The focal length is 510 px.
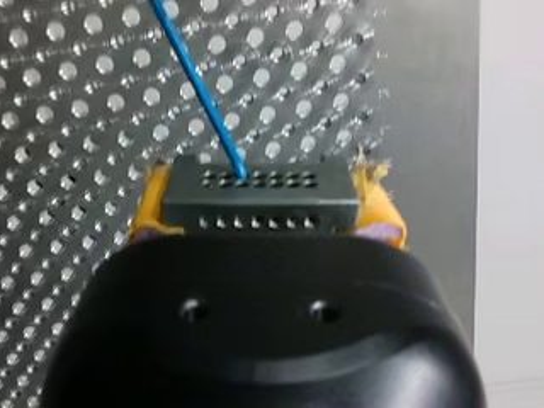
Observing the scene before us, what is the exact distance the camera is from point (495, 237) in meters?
0.773

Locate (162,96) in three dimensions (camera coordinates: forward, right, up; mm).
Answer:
(273, -59, 58)

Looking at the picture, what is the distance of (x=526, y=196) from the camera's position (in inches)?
28.21

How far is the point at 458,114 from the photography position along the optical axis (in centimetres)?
28.5

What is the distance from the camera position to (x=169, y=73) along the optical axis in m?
0.269

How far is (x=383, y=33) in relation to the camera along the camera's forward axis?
26.5cm

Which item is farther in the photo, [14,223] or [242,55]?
[14,223]

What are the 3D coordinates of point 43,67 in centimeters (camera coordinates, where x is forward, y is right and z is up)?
(26.4, -12.1, 7.2)

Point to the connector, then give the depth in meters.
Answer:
[259,192], 0.120 meters

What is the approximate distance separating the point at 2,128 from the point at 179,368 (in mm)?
256

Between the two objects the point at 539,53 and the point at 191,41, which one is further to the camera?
the point at 539,53

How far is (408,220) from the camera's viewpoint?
311 millimetres

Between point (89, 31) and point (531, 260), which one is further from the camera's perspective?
point (531, 260)

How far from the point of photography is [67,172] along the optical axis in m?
0.289

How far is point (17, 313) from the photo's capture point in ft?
1.079

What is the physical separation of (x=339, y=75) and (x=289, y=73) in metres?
0.026

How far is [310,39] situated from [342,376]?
0.729ft

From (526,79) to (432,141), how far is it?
391 millimetres
